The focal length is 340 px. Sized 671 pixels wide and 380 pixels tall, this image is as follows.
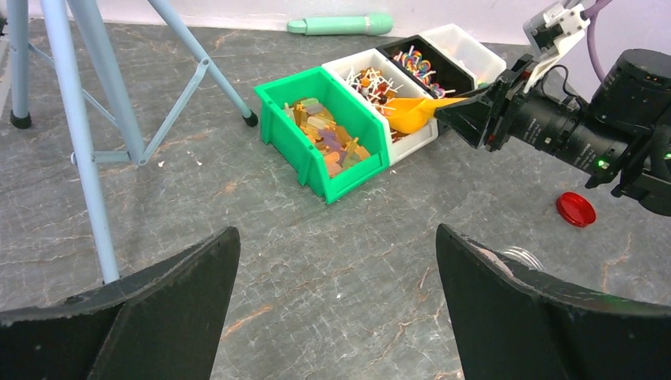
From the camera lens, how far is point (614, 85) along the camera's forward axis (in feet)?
1.00

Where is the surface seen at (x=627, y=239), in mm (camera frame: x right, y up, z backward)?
(488, -82, -576)

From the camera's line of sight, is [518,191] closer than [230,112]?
No

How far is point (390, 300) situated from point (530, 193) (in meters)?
0.34

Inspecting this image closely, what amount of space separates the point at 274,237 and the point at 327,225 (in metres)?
0.07

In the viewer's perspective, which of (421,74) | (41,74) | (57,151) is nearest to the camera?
(57,151)

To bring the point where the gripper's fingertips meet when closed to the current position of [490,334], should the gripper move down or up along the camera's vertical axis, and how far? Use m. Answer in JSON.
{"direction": "down", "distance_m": 0.022}

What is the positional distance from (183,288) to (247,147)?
1.394ft

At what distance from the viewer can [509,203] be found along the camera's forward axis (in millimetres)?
560

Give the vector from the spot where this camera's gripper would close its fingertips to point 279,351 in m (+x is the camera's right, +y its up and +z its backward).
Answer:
(-0.062, -0.149, -0.208)

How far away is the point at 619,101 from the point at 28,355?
0.41 metres

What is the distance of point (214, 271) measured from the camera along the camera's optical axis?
4.60 inches

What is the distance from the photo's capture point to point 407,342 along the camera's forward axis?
0.39 metres

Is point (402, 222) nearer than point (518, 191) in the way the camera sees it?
Yes

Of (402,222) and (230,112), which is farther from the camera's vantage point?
(230,112)

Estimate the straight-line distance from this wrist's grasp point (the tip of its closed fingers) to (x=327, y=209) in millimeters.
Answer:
323

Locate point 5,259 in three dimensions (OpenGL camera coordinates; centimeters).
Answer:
(-34.3, -7.0, -34.7)

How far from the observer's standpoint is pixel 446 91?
63.3cm

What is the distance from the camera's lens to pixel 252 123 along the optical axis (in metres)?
0.52

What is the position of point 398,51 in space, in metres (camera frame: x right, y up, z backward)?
(0.105, 0.254, -0.623)

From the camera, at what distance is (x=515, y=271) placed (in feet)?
0.31

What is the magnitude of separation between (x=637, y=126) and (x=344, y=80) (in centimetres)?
38.6

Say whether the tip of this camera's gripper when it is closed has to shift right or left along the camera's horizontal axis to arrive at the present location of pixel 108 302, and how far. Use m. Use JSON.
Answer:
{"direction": "left", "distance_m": 0.047}

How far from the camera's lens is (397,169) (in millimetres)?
543

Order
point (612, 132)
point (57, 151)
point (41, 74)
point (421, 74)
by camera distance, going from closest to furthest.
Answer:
point (612, 132)
point (57, 151)
point (41, 74)
point (421, 74)

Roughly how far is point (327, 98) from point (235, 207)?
219 mm

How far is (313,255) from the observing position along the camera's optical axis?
0.43 m
